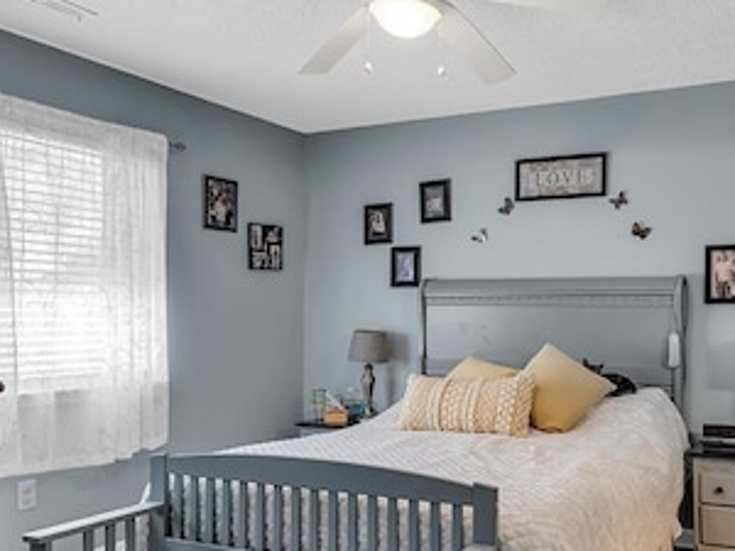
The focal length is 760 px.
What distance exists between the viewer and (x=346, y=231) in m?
5.31

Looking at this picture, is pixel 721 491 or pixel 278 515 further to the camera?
pixel 721 491

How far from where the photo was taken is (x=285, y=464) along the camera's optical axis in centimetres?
252

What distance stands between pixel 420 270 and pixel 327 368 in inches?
38.8

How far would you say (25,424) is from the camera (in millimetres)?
3698

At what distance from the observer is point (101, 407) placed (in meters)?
3.99

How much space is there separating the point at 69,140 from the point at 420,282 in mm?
2124

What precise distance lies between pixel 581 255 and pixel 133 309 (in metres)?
2.45

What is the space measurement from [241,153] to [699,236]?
2818mm

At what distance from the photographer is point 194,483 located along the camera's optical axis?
2784 millimetres

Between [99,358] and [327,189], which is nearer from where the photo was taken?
[99,358]

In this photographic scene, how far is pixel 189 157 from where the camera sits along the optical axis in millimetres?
4628

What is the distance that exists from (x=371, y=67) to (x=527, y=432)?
1.98 meters

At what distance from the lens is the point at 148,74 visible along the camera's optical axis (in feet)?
14.1

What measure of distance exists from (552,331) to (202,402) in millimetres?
2073

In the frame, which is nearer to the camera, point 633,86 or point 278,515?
point 278,515

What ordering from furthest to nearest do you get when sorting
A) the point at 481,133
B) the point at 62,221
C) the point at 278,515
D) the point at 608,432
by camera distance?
the point at 481,133 → the point at 62,221 → the point at 608,432 → the point at 278,515

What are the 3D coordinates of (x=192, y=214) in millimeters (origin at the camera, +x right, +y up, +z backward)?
(-968, 349, -4631)

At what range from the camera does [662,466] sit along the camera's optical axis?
121 inches

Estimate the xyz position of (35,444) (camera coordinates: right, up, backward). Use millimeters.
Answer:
(-1448, -760, -3724)

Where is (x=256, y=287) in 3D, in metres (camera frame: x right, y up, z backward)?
(-0.67, -0.08, -5.06)

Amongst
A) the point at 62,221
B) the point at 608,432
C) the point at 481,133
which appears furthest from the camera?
the point at 481,133

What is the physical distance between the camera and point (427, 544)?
2.34 meters
